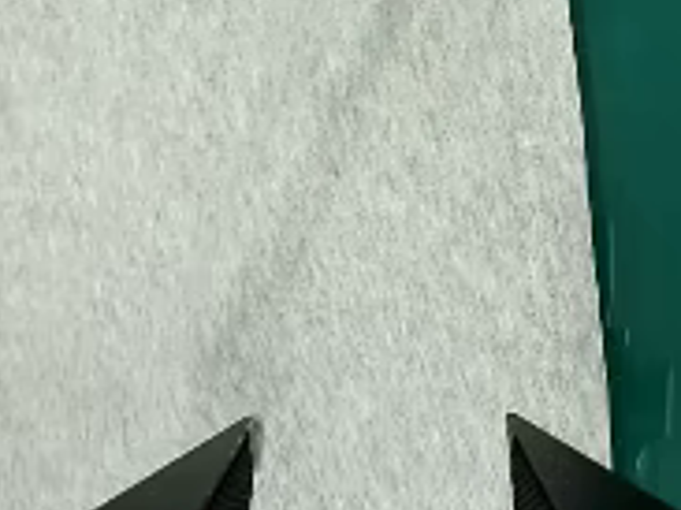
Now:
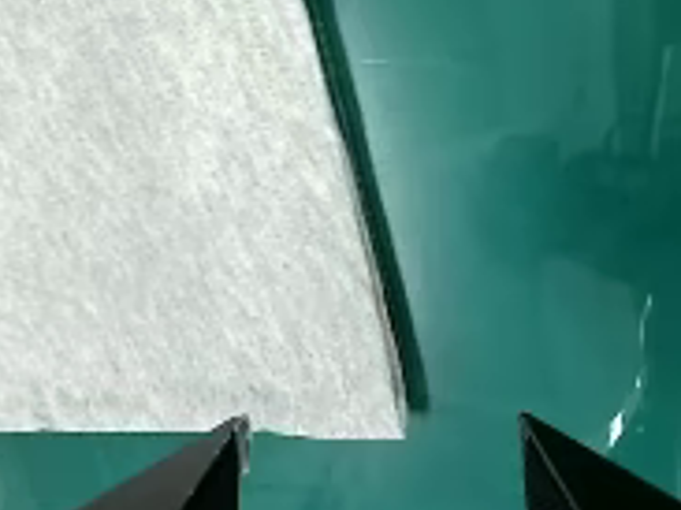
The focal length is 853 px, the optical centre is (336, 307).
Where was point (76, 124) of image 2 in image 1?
[270, 346]
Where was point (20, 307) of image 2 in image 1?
hidden
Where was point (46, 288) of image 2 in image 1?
hidden
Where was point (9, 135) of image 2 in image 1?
[202, 347]
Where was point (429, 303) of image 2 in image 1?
out of view
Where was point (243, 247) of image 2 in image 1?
[404, 468]
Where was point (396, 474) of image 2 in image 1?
out of view
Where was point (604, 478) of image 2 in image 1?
on the gripper
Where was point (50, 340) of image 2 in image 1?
out of view
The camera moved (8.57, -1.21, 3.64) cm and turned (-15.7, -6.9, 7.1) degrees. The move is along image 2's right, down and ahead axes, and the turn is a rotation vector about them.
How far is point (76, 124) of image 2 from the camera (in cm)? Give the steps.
Same point in image 1: (270, 346)
Lens distortion: small
Without the rotation = (270, 346) rotated by (15.7, 6.9, -7.1) degrees = (364, 111)
Parallax in x = 364 − 76 = 288 px
Pixels from centre = 364 − 336 = 28 px
Depth = (focal length × move right − pixels from centre × move ahead) ÷ parallax = (853 × 8.57 − 28 × 3.64) ÷ 288 = (7310.21 − 101.92) ÷ 288 = 7208.29 ÷ 288 = 25.0 cm
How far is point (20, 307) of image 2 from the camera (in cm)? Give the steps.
Same point in image 1: hidden, so can't triangulate
Depth by eye ≈ 28.2 cm
